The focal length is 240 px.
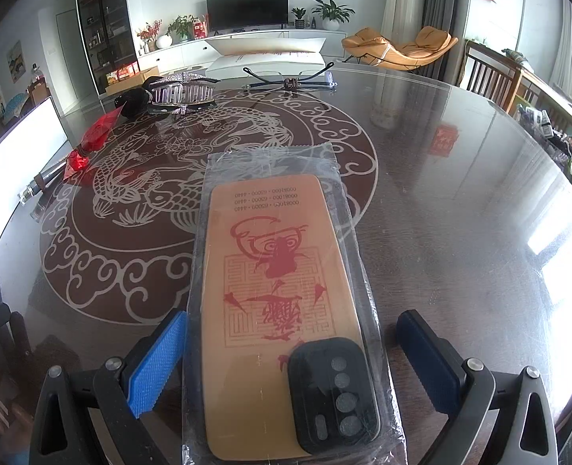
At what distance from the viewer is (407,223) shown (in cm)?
14.6

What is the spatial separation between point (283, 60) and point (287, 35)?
235.2 cm

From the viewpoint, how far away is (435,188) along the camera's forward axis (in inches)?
6.60

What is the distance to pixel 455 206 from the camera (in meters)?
0.16

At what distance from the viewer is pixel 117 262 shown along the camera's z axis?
13.3 centimetres

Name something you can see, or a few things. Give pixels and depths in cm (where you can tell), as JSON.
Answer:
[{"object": "clear plastic bag", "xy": [280, 306]}, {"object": "hair clip", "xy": [181, 92], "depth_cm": 23.4}]

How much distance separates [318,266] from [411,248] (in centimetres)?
6.7

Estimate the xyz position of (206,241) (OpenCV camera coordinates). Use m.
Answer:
(-0.041, 0.004, 0.121)

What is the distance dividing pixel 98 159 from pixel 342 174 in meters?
0.27

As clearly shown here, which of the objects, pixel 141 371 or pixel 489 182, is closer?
pixel 141 371

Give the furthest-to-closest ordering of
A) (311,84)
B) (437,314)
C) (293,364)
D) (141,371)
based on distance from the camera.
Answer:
(311,84) > (437,314) > (293,364) > (141,371)

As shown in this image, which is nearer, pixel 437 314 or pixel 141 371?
pixel 141 371

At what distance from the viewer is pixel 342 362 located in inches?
3.19

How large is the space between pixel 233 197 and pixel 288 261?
54mm

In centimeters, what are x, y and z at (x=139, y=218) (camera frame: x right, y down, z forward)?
(-10.6, -1.1, 15.5)

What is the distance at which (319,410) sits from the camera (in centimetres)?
7.0

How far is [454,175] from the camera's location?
179mm

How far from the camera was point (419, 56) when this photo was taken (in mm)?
1324
